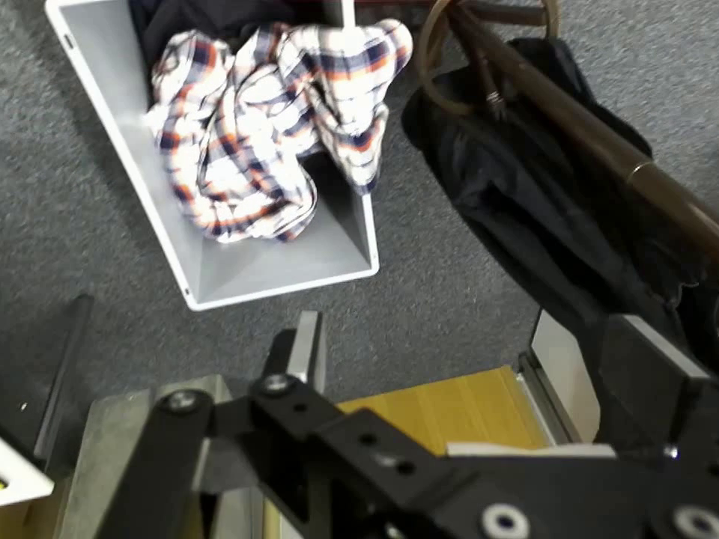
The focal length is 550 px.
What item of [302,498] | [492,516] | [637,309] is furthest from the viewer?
[637,309]

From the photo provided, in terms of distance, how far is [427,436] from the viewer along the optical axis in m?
2.576

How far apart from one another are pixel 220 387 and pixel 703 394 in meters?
2.248

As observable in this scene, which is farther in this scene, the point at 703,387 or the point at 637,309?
the point at 637,309

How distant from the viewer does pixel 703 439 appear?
0.095 meters

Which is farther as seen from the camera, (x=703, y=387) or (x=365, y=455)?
(x=703, y=387)

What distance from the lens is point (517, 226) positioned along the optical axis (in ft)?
2.884

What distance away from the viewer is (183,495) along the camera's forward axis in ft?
0.282

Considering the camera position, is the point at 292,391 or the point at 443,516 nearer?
the point at 443,516

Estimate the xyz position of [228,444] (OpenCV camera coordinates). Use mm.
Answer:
(-26, 35, 110)

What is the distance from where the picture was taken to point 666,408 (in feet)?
0.435

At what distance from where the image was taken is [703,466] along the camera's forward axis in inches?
3.48

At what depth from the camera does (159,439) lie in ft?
0.323

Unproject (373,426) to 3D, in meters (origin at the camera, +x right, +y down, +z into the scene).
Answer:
(0.002, 0.028, 0.097)

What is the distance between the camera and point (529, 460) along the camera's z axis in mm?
98

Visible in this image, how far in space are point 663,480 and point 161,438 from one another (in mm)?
87

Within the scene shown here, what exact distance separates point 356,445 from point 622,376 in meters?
0.098

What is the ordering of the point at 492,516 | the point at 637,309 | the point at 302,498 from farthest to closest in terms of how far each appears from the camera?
the point at 637,309, the point at 302,498, the point at 492,516

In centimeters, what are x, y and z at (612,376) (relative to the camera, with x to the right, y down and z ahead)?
(7.4, 3.2, 16.0)

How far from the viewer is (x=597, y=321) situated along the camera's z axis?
0.758 m

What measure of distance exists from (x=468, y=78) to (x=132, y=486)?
3.792ft

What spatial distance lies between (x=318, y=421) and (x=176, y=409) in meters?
0.027
